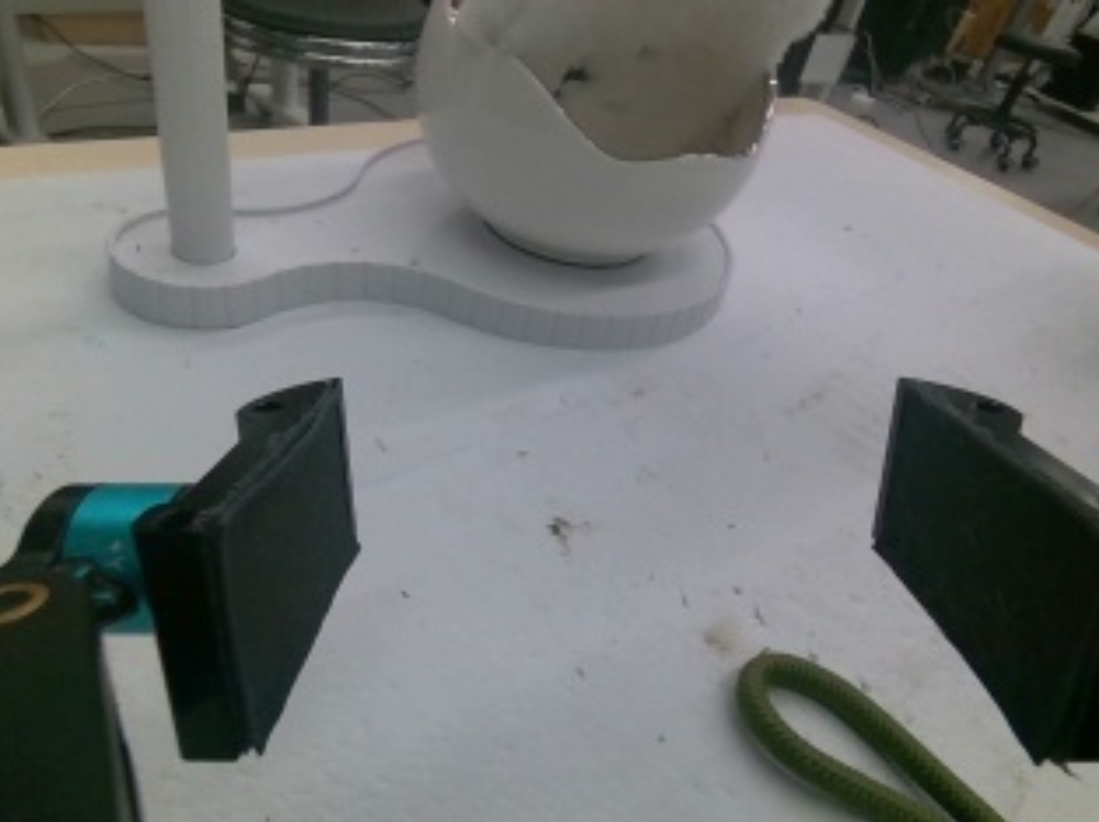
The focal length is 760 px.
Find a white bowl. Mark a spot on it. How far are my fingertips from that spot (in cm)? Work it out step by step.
Where the fingertips would meet: at (619, 462), depth ≈ 11.2 cm
White bowl: at (589, 208), depth ≈ 26.2 cm
Ahead = object depth - fingertip depth = 26.2 - 11.2 = 15.0 cm
Right of the fingertips ≈ 0.4 cm
Down from the fingertips ≈ -7.9 cm
Distance = √(ahead² + right² + down²) = √(15.0² + 0.4² + (-7.9)²) = 17.0 cm
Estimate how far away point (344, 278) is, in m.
0.27
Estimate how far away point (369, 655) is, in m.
0.17
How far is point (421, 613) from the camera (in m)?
0.18
